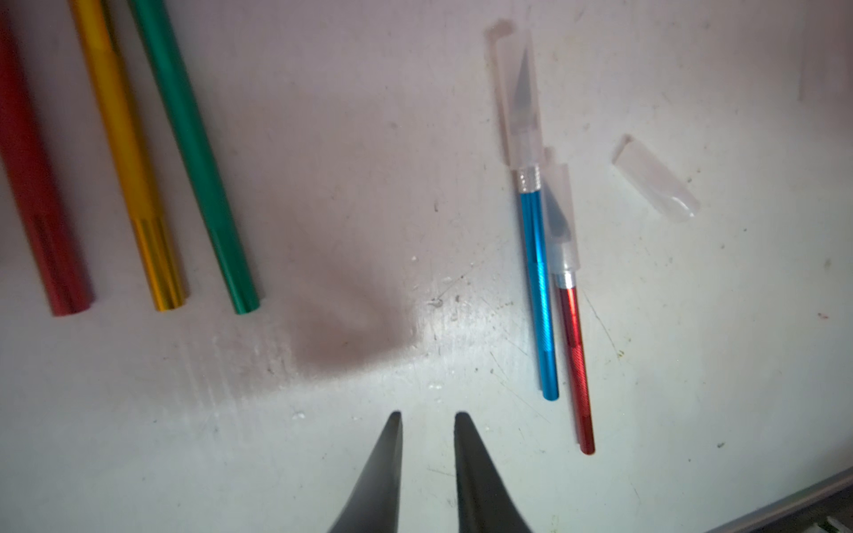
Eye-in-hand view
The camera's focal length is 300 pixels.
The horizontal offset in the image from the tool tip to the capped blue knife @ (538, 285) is 4.5 cm right.
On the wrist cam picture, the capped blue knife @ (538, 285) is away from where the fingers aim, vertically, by 2.4 cm up.
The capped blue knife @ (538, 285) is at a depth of 12.3 cm.
